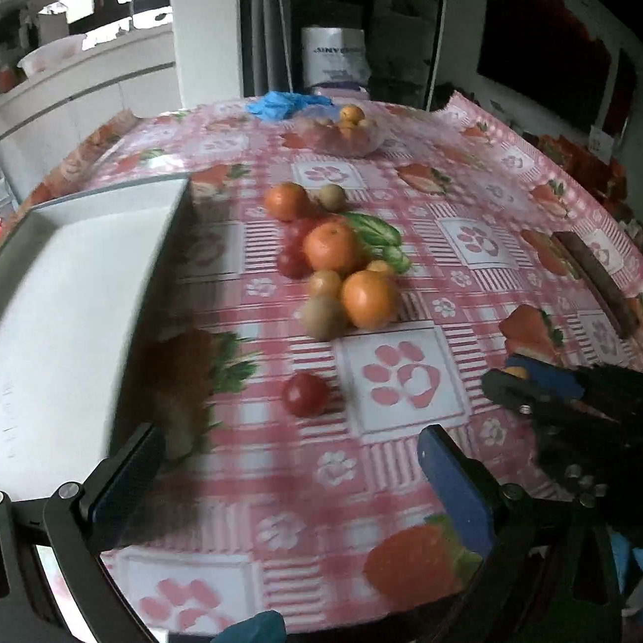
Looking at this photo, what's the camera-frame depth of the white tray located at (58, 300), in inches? 8 inches
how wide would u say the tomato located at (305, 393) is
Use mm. 23 millimetres
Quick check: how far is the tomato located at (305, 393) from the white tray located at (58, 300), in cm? 21 centimetres
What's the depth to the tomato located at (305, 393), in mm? 146 millimetres
